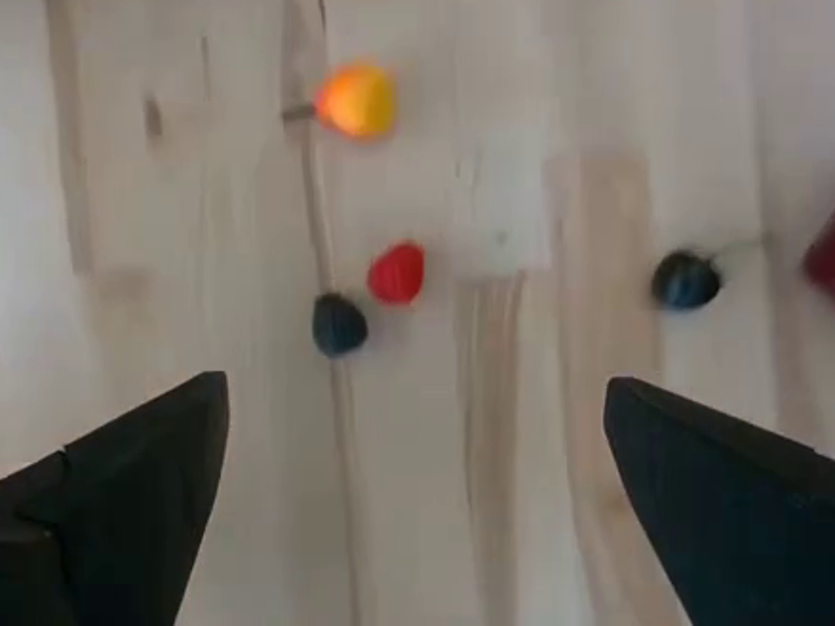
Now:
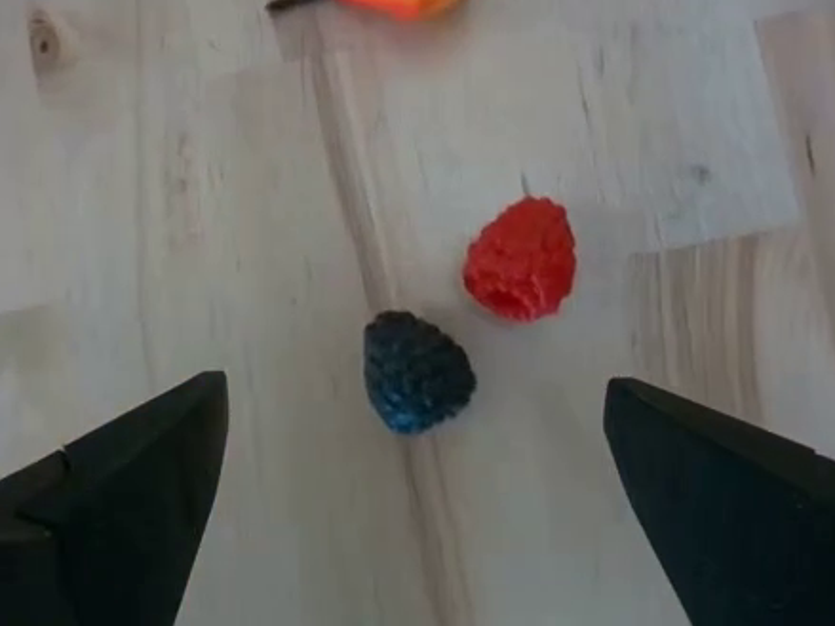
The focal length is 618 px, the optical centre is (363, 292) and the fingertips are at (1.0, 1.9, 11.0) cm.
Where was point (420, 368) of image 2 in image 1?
[340, 325]
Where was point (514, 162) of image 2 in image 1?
[403, 217]
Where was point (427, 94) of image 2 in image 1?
[363, 175]
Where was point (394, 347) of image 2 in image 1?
[328, 312]
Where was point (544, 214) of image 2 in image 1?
[411, 251]
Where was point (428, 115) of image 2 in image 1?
[362, 187]
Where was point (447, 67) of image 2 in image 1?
[376, 162]
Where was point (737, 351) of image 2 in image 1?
[507, 335]
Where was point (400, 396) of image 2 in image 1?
[329, 339]
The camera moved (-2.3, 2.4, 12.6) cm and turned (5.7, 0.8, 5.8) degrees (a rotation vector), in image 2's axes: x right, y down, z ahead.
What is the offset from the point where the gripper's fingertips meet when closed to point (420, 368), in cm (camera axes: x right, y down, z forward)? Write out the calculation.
In image 1: (340, 325)
Lens distortion: small
With the camera's turn undone = (340, 325) rotated by (-5.7, -0.8, -5.8) degrees = (338, 390)
Disparity in x = 338 − 420 = -82 px
Pixels from centre = 338 − 363 = -25 px
Depth = (focal length × move right − pixels from centre × move ahead) ÷ disparity = (618 × (-2.3) − (-25) × 12.6) ÷ (-82) = (-1421.4 − (-315)) ÷ (-82) = -1106.4 ÷ (-82) = 13.5 cm
Right of the camera = (x − centre x) × depth ÷ focal length = (420 − 363) × 13.5 ÷ 618 = 1.2 cm
Down from the camera = (y − centre y) × depth ÷ focal length = (368 − 292) × 13.5 ÷ 618 = 1.7 cm
Offset = (right, down, depth) − fingertips = (1.2, 1.7, 13.5) − (1.0, 1.9, 11.0) = (0.2, -0.2, 2.5) cm
Would closing now pinch that exact spot? no
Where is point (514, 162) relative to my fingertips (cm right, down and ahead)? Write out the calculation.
In image 1: (403, 217)
Lens distortion: small
With the camera's turn undone = (403, 217) rotated by (-5.7, -0.8, -5.8) degrees = (389, 276)
Disparity in x = 389 − 514 = -125 px
Pixels from centre = 389 − 363 = 26 px
Depth = (focal length × move right − pixels from centre × move ahead) ÷ disparity = (618 × (-2.3) − 26 × 12.6) ÷ (-125) = (-1421.4 − 327.6) ÷ (-125) = -1749 ÷ (-125) = 14.0 cm
Right of the camera = (x − centre x) × depth ÷ focal length = (514 − 363) × 14.0 ÷ 618 = 3.4 cm
Down from the camera = (y − centre y) × depth ÷ focal length = (162 − 292) × 14.0 ÷ 618 = -2.9 cm
Offset = (right, down, depth) − fingertips = (3.4, -2.9, 14.0) − (1.0, 1.9, 11.0) = (2.4, -4.8, 3.0) cm
Would closing now pinch that exact spot? no
